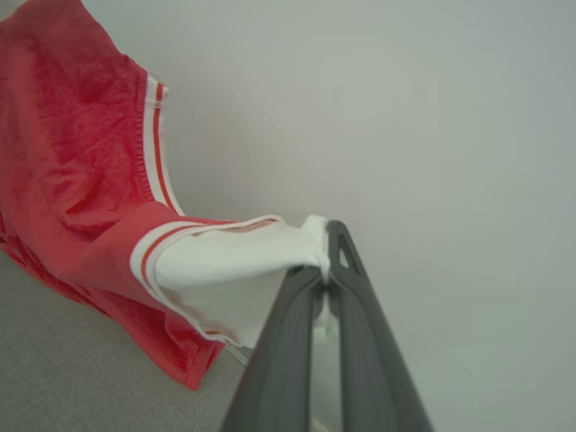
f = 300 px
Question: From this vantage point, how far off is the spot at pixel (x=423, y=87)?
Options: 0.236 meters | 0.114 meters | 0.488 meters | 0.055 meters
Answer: 0.236 meters

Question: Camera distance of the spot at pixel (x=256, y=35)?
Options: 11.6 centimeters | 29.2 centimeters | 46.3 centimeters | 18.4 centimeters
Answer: 29.2 centimeters

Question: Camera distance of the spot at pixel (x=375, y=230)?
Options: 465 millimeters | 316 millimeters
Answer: 316 millimeters

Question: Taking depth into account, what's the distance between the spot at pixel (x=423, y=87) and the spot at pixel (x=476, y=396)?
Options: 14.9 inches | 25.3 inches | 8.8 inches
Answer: 14.9 inches

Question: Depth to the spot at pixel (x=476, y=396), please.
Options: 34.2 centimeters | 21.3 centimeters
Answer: 34.2 centimeters

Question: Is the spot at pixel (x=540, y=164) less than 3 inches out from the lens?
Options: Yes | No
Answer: No

